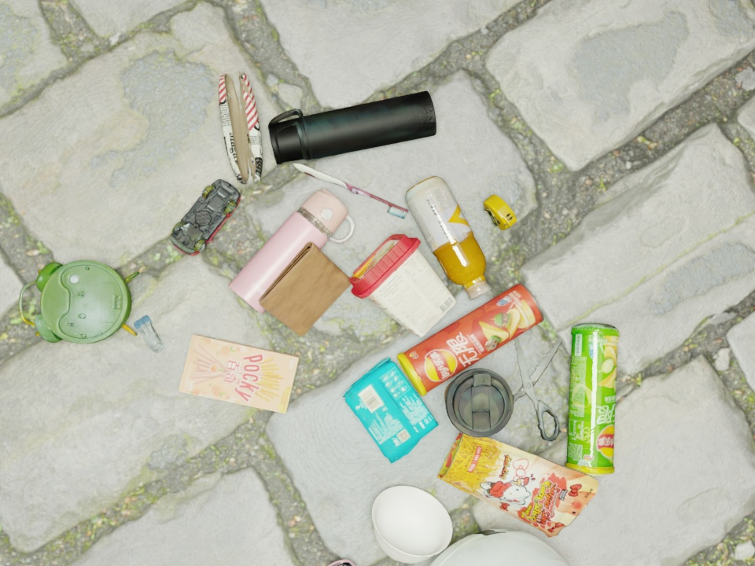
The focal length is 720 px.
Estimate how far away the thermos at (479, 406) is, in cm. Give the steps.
Edge pixels: (445, 403), (513, 403)
Real size across the line of sight: about 9.7 cm
Size in pixels = 513 - 445 = 68 px
Depth = focal length * real size / size in pixels = 720 * 9.7 / 68 = 102.7 cm
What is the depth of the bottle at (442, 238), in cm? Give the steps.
Edge pixels: (419, 182), (482, 294)
Real size across the line of sight: about 19.1 cm
Size in pixels = sqrt((482 - 419)^2 + (294 - 182)^2) = 129 px
Depth = focal length * real size / size in pixels = 720 * 19.1 / 129 = 106.6 cm
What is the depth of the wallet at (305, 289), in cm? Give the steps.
Edge pixels: (332, 261), (278, 320)
Real size across the line of sight: about 11.5 cm
Size in pixels = sqrt((332 - 278)^2 + (320 - 261)^2) = 80 px
Depth = focal length * real size / size in pixels = 720 * 11.5 / 80 = 103.5 cm
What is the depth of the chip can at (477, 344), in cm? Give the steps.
Edge pixels: (407, 377), (534, 298)
Real size across the line of sight: about 21.9 cm
Size in pixels = sqrt((534 - 407)^2 + (377 - 298)^2) = 150 px
Depth = focal length * real size / size in pixels = 720 * 21.9 / 150 = 105.1 cm
